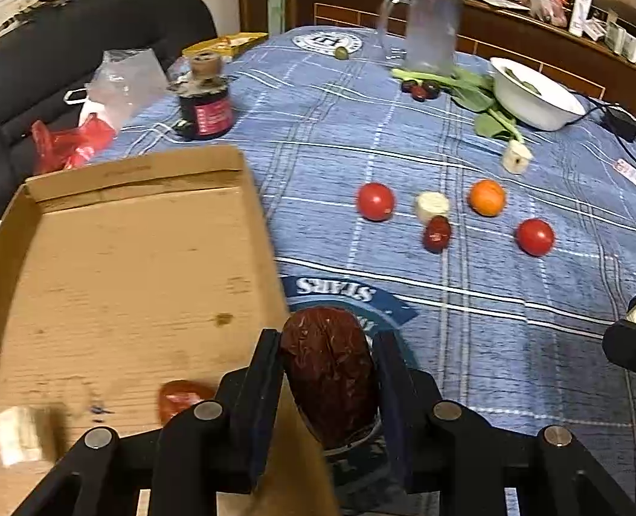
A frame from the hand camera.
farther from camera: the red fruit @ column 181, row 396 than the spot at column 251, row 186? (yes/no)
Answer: No
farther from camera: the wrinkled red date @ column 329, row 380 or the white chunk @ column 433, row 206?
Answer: white chunk
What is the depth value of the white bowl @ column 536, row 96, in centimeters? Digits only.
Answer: 36.2
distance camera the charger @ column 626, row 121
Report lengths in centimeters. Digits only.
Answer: 43.4
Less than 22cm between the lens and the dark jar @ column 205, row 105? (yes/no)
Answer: No
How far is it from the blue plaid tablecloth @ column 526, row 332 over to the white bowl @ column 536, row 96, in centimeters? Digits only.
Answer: 30.6
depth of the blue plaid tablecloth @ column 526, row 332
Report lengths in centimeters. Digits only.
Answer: 22.2
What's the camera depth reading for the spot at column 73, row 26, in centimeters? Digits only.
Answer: 76.4
